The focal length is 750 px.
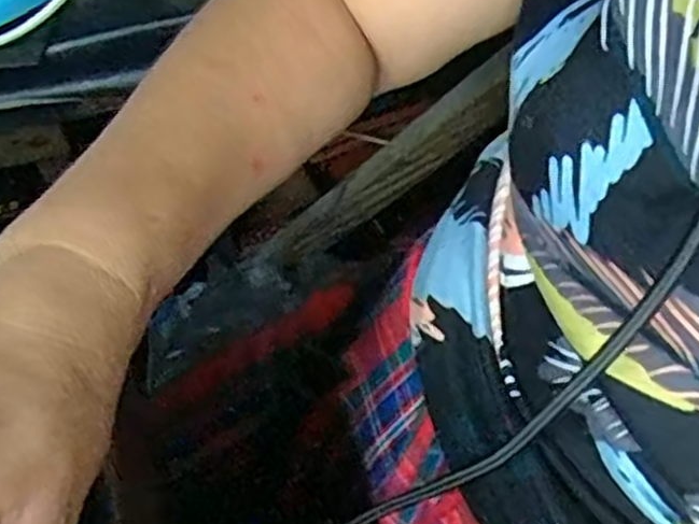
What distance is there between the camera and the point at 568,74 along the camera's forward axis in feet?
0.759

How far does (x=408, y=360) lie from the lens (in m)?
0.338

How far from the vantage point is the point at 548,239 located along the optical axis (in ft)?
0.822

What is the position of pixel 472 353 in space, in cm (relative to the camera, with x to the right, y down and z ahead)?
(4.6, 3.4, 28.4)

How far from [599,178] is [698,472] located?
87mm

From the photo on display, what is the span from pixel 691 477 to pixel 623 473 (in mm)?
26

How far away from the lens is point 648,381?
225mm

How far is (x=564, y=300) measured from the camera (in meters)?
0.249

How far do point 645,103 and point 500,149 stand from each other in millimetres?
128

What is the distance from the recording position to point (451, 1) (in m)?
0.294

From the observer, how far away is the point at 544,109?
0.797 feet

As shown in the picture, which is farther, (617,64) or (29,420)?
(617,64)

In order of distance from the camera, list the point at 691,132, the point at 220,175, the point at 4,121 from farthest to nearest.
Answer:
the point at 4,121, the point at 220,175, the point at 691,132

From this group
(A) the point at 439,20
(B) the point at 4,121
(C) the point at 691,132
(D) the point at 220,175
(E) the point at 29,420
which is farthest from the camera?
(B) the point at 4,121

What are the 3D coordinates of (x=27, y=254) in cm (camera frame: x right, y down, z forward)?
(-9.5, -0.2, 22.1)

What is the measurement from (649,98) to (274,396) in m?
0.299

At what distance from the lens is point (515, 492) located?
0.253m

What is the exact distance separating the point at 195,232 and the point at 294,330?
0.712ft

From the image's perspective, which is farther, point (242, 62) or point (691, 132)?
point (242, 62)

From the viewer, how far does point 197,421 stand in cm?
45.7

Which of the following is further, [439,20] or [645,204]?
[439,20]

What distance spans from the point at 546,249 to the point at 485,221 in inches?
2.44

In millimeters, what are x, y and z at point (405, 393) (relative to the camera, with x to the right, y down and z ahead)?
(25, 57, 334)
